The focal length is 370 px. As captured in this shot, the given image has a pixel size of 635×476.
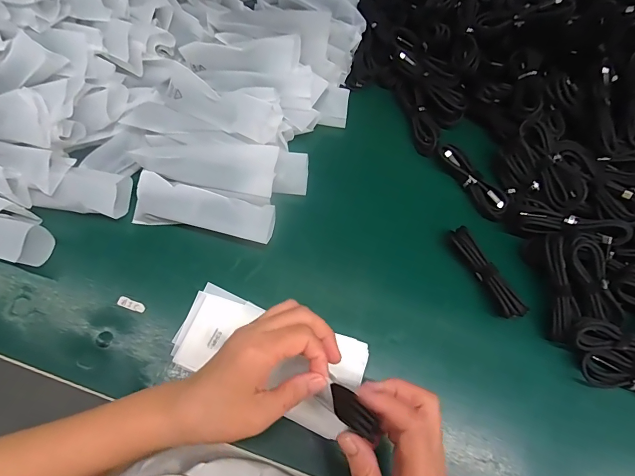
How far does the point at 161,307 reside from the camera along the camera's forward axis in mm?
389

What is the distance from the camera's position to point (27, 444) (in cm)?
27.7

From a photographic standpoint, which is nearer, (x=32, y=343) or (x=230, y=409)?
(x=230, y=409)

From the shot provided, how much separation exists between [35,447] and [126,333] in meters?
0.118

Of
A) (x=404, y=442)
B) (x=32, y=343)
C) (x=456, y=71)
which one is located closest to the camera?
(x=404, y=442)

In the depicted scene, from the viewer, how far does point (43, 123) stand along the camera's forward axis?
380mm

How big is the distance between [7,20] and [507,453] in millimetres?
656

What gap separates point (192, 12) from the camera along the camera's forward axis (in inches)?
18.65

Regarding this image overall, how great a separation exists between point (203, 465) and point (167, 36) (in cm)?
47.2

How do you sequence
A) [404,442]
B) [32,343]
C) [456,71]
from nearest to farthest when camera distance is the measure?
[404,442]
[32,343]
[456,71]

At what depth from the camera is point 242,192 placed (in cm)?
41.9

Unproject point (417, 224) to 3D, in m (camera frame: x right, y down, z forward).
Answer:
(0.122, -0.017, 0.457)

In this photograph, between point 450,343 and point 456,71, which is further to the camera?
point 456,71

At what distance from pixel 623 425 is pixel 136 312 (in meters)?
0.505

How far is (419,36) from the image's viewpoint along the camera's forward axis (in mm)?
494

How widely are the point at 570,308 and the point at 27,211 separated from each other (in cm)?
58.0

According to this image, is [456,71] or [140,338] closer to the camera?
[140,338]

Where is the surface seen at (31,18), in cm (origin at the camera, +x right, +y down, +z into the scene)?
(-30.5, -23.4, 39.7)

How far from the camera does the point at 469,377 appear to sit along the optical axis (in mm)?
383

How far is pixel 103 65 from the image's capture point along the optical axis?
44.1cm

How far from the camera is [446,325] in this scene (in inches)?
16.09

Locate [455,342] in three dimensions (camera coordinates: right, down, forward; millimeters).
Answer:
(148, 112, 398)

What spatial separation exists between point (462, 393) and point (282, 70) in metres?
0.401
